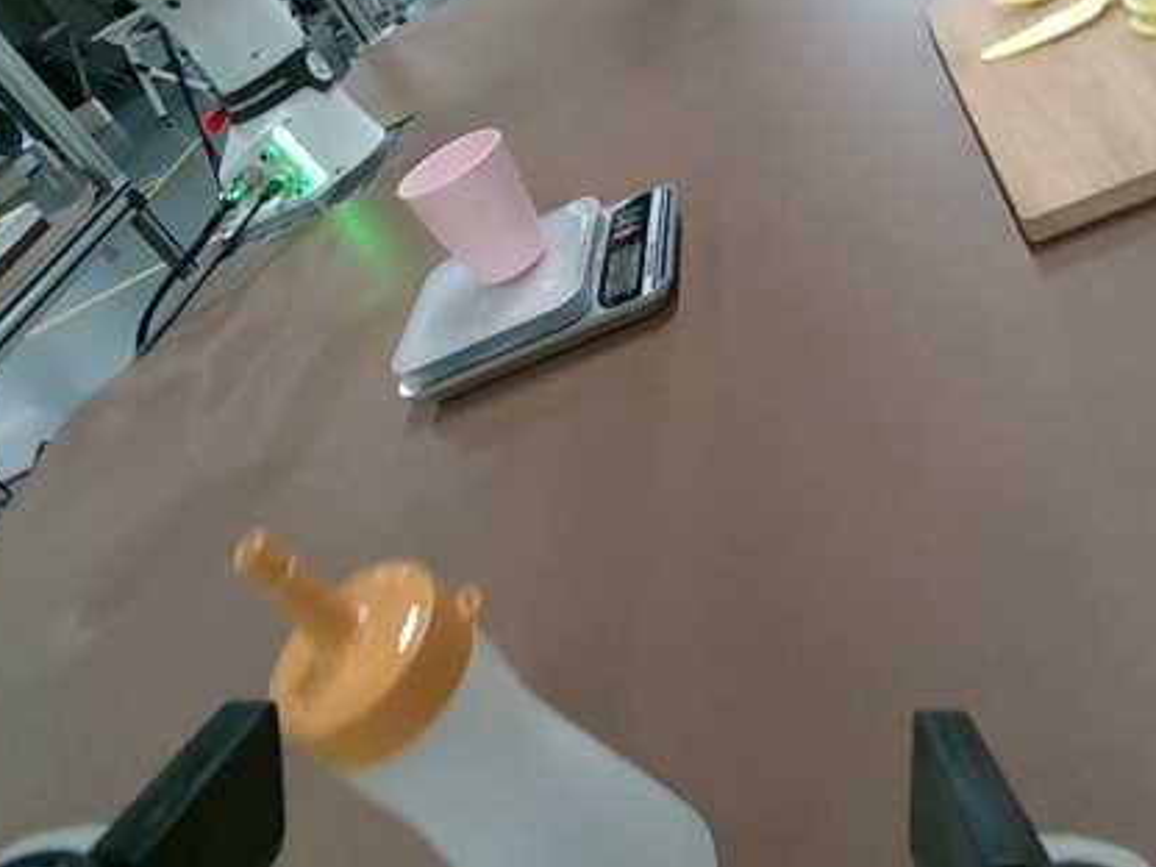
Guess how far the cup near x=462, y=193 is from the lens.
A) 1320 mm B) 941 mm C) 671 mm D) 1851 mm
C

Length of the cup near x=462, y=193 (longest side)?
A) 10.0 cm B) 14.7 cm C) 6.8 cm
A

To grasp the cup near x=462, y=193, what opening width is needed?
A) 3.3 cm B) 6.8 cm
B

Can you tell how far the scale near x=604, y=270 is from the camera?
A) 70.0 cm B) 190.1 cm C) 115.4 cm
A

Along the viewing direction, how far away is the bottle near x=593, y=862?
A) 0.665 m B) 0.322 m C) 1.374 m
B

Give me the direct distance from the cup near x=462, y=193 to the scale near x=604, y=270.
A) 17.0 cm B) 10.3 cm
B

